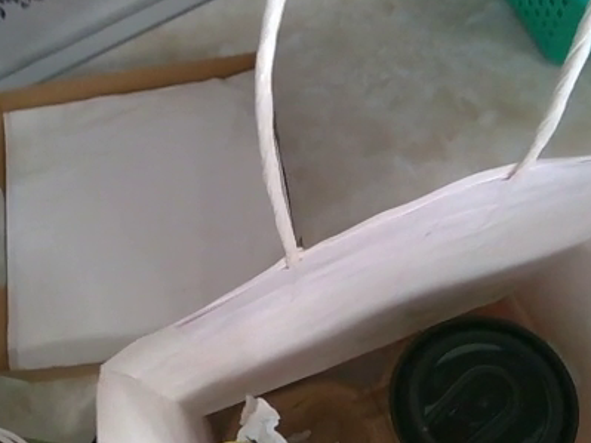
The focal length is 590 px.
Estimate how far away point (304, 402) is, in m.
0.374
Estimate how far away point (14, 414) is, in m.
0.418
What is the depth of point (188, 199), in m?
0.419
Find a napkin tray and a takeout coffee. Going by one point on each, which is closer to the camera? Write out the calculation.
Napkin tray: pixel (126, 206), depth ≈ 42.0 cm
Takeout coffee: pixel (483, 405), depth ≈ 28.5 cm
Comparison: 28.5 < 42.0
Closer to the camera: takeout coffee
